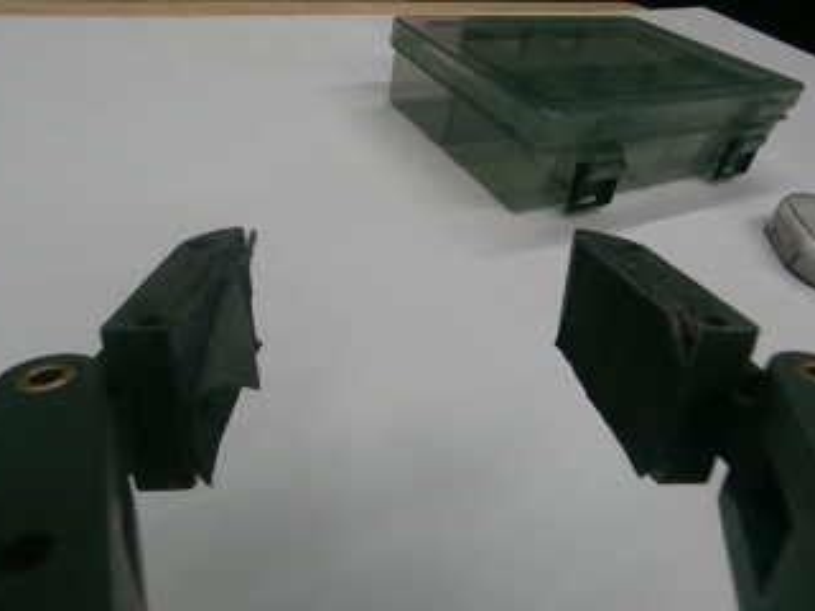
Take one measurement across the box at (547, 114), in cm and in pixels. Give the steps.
Real span: about 21.6 cm
Endpoints: (403, 114), (785, 114)
Span in the image = 785 - 403 = 382 px
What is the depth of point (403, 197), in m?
0.259
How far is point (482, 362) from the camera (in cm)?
18.9
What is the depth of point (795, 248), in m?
0.256
